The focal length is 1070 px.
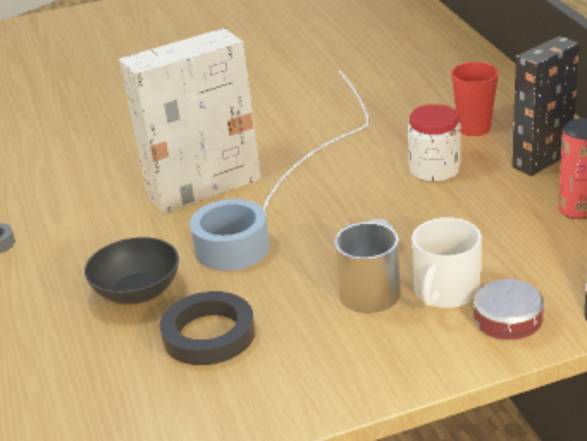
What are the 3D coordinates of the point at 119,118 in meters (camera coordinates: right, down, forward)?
(-0.290, -0.171, 1.843)

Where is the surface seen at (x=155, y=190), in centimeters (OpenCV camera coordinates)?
(-19.7, -4.3, 156.9)

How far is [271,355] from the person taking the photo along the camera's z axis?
1.30 metres

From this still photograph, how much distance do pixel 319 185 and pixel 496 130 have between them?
312 mm

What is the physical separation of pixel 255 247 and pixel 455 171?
0.34 m

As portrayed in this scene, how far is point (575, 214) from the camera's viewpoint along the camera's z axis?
1467 mm

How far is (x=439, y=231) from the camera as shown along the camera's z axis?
1.38m

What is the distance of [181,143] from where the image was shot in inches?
60.66

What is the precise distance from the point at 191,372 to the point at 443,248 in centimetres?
36.3

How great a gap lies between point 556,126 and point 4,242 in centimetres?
80.6

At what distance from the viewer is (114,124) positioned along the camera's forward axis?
5.984 ft

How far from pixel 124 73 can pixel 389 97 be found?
0.51 meters

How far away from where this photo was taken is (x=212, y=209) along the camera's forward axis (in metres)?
1.49

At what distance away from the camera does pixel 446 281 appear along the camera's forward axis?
51.86 inches

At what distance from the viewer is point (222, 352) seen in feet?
4.22

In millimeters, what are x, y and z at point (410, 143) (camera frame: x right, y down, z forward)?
(171, -112, 1576)

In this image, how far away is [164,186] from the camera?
5.114 feet
